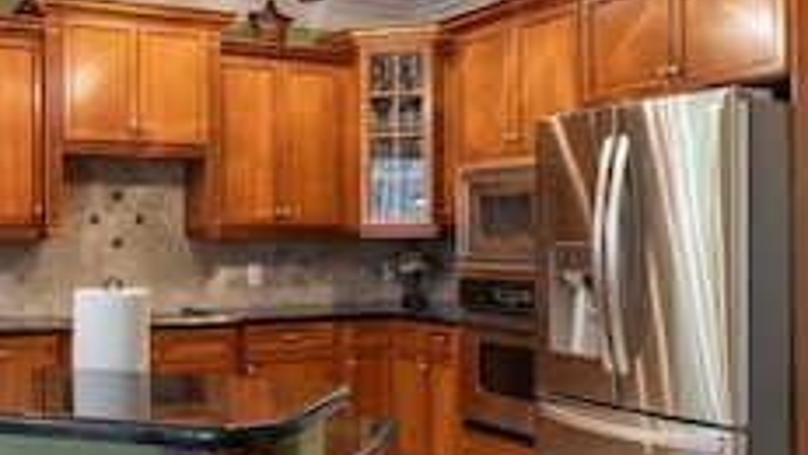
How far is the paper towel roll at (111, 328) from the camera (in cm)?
165.8
